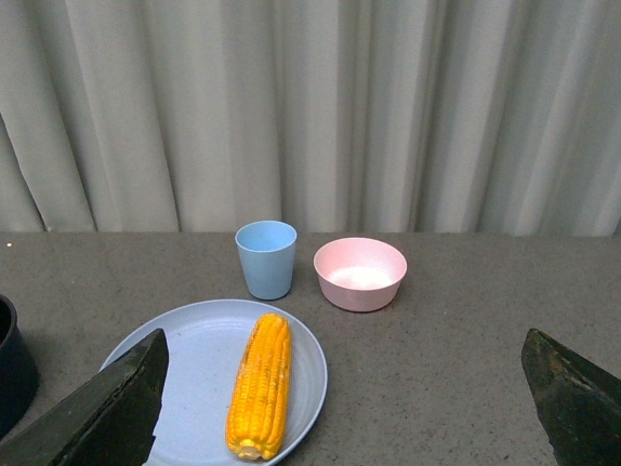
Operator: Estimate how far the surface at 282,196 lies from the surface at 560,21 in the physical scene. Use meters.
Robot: 0.458 meters
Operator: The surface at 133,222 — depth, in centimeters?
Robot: 70.5 centimeters
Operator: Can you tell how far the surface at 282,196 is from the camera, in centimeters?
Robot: 71.7 centimeters
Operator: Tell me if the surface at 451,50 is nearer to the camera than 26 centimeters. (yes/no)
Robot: no
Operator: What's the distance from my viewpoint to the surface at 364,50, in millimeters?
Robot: 617 millimeters
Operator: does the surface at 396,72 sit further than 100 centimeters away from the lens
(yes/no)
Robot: no
